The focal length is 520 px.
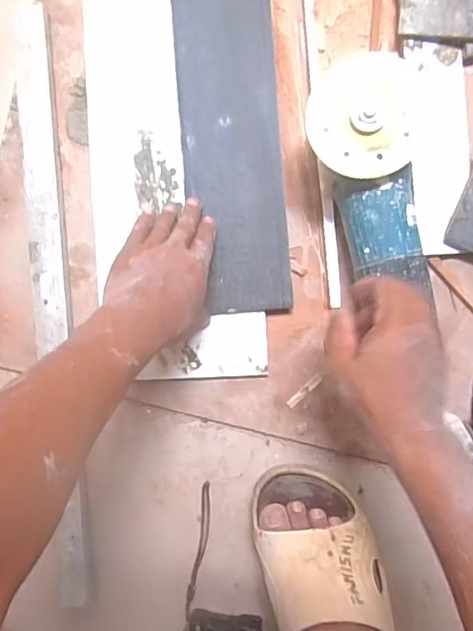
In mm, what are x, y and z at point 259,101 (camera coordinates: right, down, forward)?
(21, -209, 518)

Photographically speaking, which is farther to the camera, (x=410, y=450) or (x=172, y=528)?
(x=172, y=528)

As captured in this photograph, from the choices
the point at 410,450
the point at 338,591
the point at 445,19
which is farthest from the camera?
the point at 445,19

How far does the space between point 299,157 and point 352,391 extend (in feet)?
0.86

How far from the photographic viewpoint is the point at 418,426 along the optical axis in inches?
14.05

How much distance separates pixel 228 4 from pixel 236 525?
522 mm

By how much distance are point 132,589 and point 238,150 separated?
1.514 ft

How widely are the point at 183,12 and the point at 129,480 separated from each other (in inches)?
18.63

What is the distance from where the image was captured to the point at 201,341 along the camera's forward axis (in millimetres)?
516

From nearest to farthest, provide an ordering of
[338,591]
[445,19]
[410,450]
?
[410,450] < [338,591] < [445,19]

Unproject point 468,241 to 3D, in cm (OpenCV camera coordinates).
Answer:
(21.6, -6.8, 50.5)

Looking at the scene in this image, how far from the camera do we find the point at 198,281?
427 mm

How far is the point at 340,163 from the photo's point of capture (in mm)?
458

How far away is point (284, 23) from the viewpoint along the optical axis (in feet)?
1.75

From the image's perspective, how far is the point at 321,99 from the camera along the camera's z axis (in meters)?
0.46

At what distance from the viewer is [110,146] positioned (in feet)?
1.72

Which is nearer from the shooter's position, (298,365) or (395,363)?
(395,363)

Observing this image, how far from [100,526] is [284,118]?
45.8 centimetres

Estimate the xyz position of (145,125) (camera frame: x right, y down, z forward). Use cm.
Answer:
(-9.2, -19.0, 52.3)

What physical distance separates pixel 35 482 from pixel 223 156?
36.8 centimetres

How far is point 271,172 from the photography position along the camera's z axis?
0.52m

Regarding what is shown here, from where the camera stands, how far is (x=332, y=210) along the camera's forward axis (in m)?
0.52

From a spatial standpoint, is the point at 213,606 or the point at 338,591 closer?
the point at 338,591
